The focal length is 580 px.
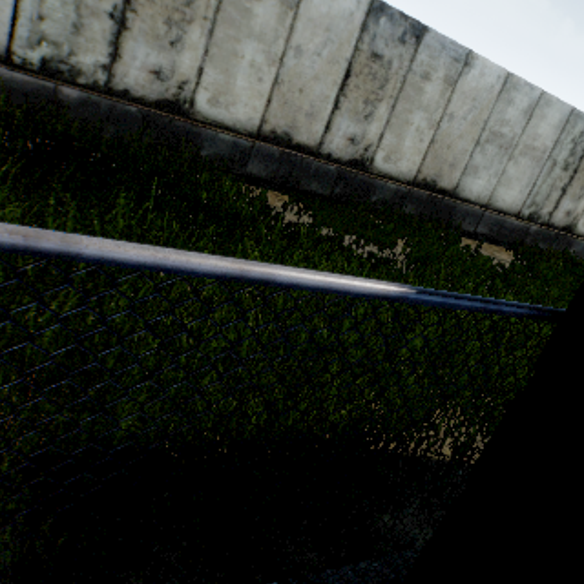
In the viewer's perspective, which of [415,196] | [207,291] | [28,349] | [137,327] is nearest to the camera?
[28,349]

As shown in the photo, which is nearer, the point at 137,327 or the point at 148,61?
the point at 137,327

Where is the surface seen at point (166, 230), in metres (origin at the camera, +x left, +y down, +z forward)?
(1.29, -0.67, 6.89)

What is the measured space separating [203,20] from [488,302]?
28.3ft

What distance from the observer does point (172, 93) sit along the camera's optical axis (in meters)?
9.93

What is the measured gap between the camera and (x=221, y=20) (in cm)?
961

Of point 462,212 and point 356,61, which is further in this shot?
point 462,212

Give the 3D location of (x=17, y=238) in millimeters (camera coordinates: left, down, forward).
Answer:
(597, -120, 1476)

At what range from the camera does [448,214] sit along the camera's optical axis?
43.7ft

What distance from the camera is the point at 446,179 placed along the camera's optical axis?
1283cm

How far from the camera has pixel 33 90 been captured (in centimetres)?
925

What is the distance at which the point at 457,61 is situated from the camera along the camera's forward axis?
37.4 ft

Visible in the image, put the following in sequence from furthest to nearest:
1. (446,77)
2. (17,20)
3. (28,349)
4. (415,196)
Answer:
(415,196) → (446,77) → (17,20) → (28,349)

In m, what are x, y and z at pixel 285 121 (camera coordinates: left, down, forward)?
(0.00, -3.06, 10.81)

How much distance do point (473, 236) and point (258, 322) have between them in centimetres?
1003

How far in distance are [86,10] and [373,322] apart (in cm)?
613

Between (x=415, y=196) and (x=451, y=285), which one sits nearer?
(x=451, y=285)

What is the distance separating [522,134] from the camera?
12979 mm

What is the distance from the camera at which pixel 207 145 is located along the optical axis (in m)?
10.5

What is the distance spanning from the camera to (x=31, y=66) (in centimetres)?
912

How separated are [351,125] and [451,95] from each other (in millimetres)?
2330

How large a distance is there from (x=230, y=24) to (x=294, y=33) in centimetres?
107

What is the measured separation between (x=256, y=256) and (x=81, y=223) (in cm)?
223
